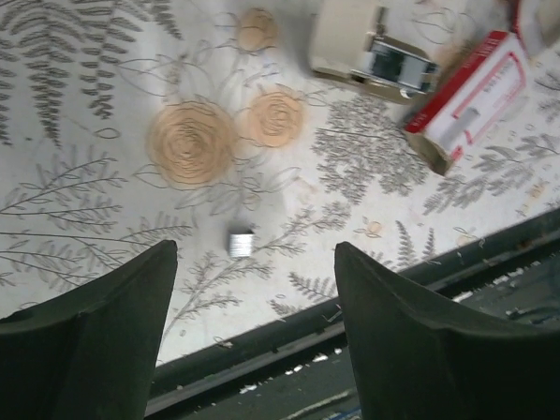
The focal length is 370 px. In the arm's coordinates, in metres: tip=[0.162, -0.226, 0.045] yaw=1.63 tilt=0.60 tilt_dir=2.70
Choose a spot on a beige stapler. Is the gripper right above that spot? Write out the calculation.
Beige stapler: at (352, 51)
Going straight down, the gripper lands at: (230, 213)
Gap right in the picture: about 0.020 m
Gap up in the picture: about 0.074 m
Picture right, in the arm's axes = (cos(yaw), sin(yaw)) = (cos(1.63), sin(1.63)) = (-0.059, 0.998)
Picture up, in the arm's axes = (-sin(yaw), cos(yaw)) = (-0.998, -0.059)
Move = gap right * picture right + gap up * picture up = 0.020 * (-0.059, 0.998) + 0.074 * (-0.998, -0.059) = (-0.075, 0.016) m
Target = tip + move = (0.162, -0.226) + (-0.075, 0.016) = (0.087, -0.210) m
Distance to move = sqrt((-0.075)^2 + 0.016^2) = 0.077 m
Lined up (within 0.02 m)? 0.077 >= 0.02, so no
